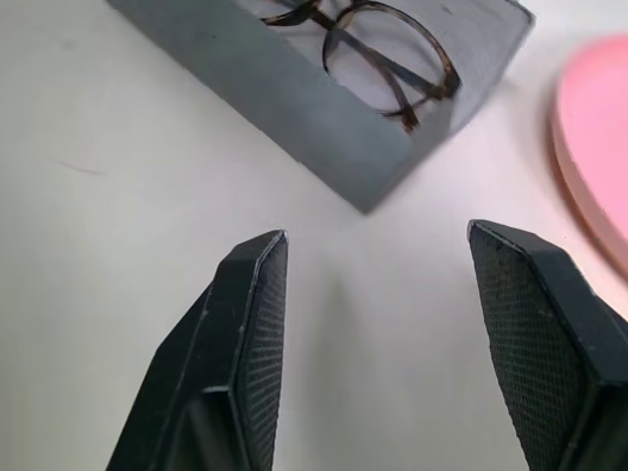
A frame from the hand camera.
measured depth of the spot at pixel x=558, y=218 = 7.4 in.
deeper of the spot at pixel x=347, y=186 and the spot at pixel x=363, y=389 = The spot at pixel x=347, y=186.
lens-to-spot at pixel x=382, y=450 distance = 4.8 in.
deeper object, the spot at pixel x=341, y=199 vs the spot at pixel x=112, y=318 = The spot at pixel x=341, y=199.
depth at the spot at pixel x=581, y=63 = 9.1 in.
